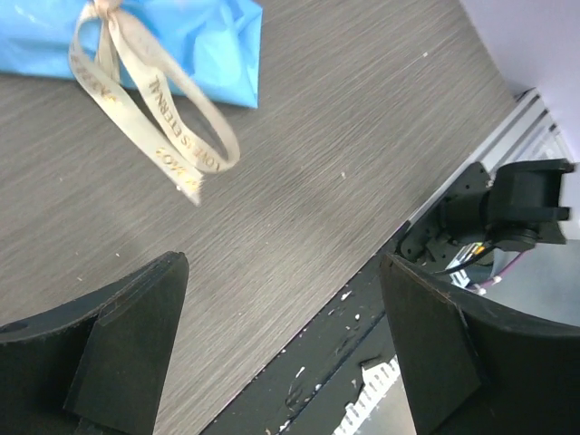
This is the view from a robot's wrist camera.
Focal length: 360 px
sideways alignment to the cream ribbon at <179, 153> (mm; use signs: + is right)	-101
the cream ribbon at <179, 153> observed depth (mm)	340
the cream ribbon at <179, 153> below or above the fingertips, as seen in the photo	above
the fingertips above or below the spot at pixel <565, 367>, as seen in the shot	above
